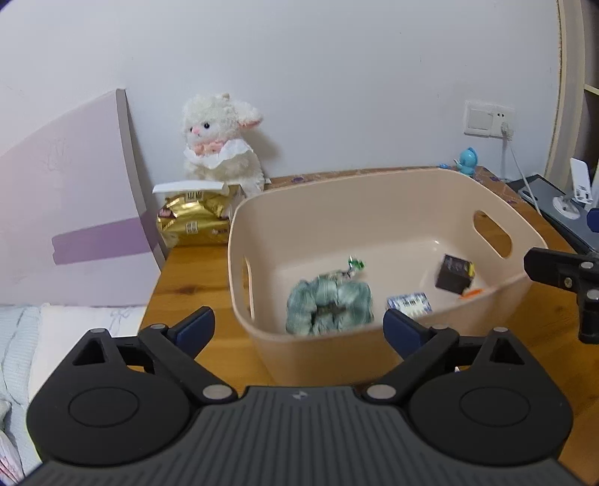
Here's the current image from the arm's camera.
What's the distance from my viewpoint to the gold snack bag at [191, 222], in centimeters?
About 41.4 centimeters

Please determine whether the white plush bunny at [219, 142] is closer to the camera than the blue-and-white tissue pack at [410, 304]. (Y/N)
N

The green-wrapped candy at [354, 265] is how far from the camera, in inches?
About 11.6 inches

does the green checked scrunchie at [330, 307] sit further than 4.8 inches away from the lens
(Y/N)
Y

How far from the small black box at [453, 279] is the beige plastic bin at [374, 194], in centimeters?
About 14.0 centimeters

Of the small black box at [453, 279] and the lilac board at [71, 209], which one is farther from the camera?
The lilac board

